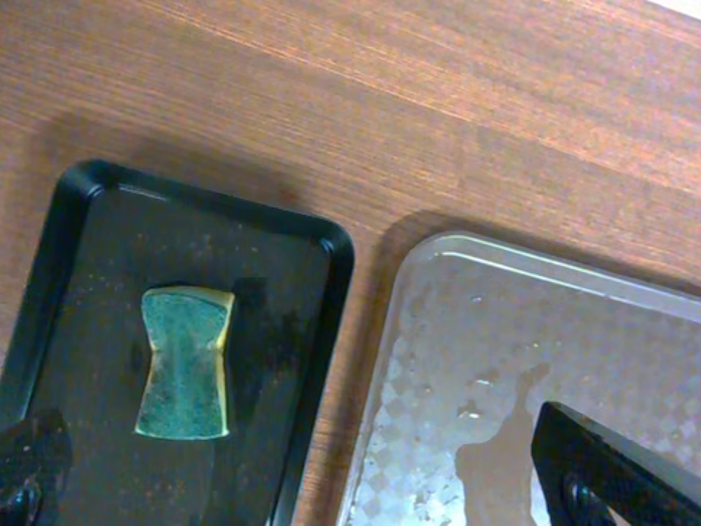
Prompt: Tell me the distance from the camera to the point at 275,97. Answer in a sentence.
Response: Along the camera's viewing axis, the point at 275,97 is 13.4 inches out.

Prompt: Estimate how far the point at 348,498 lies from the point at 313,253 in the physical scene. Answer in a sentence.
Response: The distance of the point at 313,253 from the point at 348,498 is about 6.8 inches.

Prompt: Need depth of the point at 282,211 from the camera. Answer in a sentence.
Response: In this image, the depth of the point at 282,211 is roughly 11.7 inches.

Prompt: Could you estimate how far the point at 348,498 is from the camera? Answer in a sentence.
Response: The point at 348,498 sits 12.9 inches from the camera.

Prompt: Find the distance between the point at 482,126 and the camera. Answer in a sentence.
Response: The camera is separated from the point at 482,126 by 14.7 inches.

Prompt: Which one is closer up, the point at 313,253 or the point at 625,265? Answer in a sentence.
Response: The point at 313,253 and the point at 625,265 differ in depth, and the closer of them is the point at 313,253.

